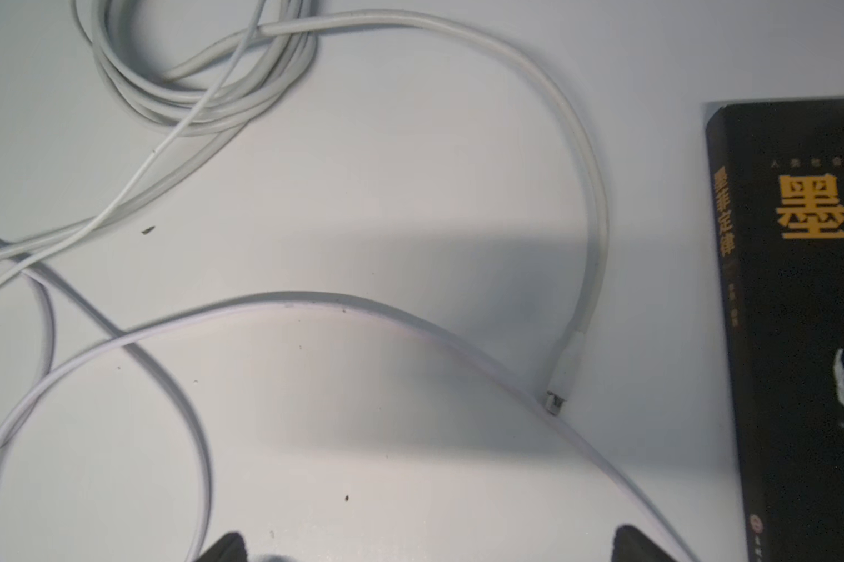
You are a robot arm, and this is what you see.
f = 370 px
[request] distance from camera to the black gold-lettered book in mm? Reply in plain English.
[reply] Roughly 165 mm.
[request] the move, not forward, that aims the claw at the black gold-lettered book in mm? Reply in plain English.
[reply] Slide 180 mm to the right and 71 mm up.
